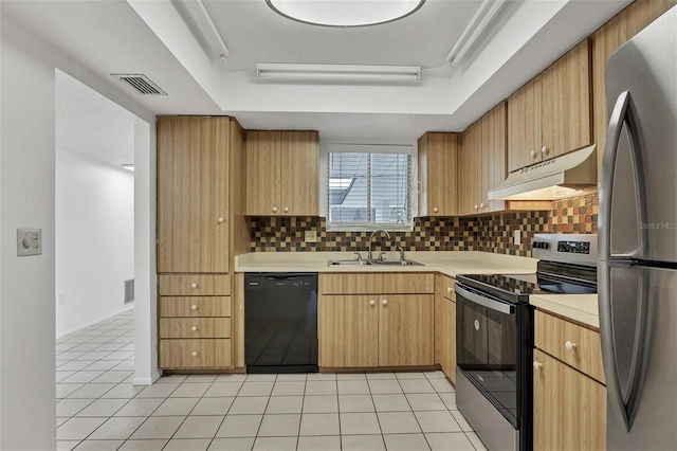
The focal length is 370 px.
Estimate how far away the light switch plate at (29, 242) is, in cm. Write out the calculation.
Opposite edges: (29, 228), (29, 256)
Real span ~ 11.8 cm
Span in pixels = 256 - 228 = 28 px
Distance = focal length * real span / span in pixels = 370 * 11.8 / 28 = 155.9 cm
